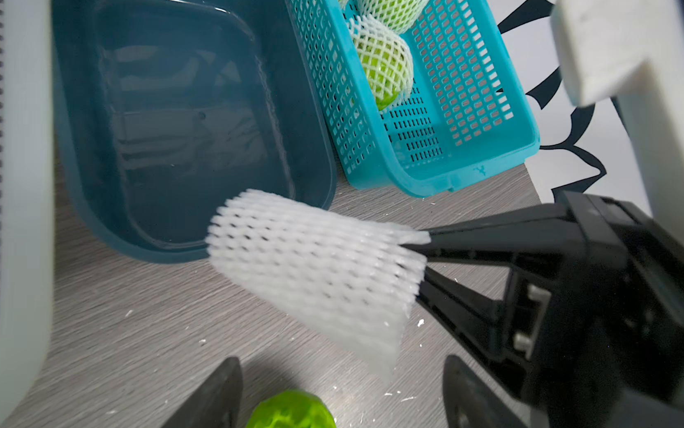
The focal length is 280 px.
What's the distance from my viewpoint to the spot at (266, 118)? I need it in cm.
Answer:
About 27.3 cm from the camera.
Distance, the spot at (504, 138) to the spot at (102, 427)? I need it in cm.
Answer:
Looks like 45.9 cm.
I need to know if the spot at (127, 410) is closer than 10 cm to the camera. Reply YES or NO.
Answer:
NO
